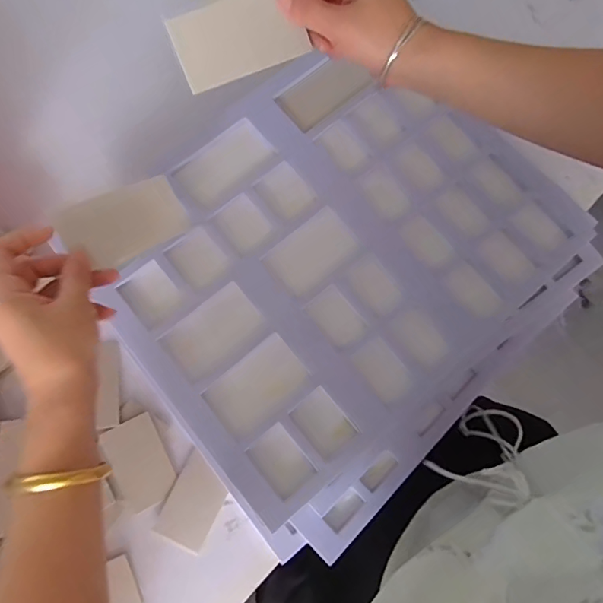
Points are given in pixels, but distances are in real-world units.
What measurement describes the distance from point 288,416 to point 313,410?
0.024 m

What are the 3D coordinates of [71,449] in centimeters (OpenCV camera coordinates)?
(-14.3, 9.2, 29.0)

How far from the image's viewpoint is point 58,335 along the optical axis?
11.92 inches

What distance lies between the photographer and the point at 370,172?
0.469 metres

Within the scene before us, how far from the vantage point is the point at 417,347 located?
0.455 m

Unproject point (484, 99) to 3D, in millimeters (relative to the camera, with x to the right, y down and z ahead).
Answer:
(132, -145, 325)

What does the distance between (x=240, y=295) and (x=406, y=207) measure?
0.627 ft

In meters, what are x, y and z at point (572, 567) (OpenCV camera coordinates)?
(0.148, 0.145, 0.259)

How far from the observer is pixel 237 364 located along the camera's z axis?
17.17 inches

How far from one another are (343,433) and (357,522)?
3.84 inches

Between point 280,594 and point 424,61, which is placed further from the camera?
point 280,594

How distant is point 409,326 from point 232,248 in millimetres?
191

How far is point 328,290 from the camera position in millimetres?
449

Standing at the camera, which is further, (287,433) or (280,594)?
(280,594)

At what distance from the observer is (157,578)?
1.532 feet

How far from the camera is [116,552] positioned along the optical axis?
46.8 centimetres

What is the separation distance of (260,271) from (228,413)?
13.8 centimetres

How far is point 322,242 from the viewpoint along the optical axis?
0.456m

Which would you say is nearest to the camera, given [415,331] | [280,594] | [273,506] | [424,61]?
[424,61]

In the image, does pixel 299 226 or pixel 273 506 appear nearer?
pixel 273 506

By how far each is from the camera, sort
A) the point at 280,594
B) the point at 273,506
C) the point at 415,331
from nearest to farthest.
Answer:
the point at 273,506
the point at 415,331
the point at 280,594

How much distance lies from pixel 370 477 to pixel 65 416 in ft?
0.963

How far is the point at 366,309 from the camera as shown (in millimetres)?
448
